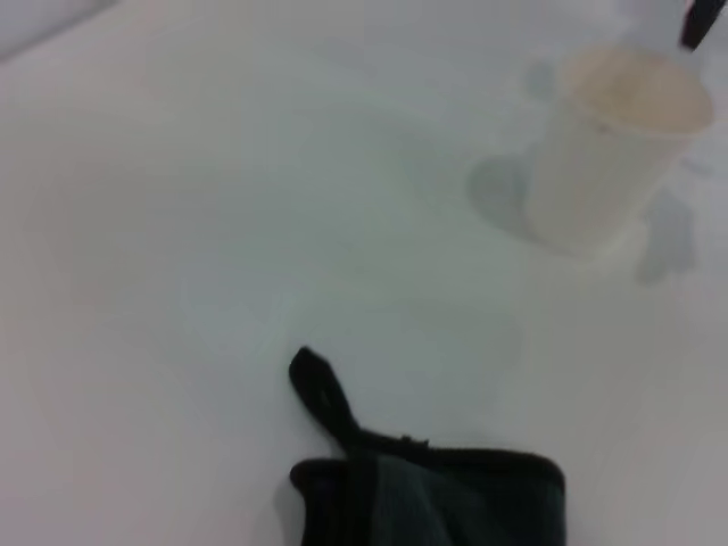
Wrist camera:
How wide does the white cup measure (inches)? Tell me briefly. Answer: Around 2.3 in across.
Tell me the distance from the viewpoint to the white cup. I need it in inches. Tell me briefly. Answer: The camera is 13.0 in from the white cup.
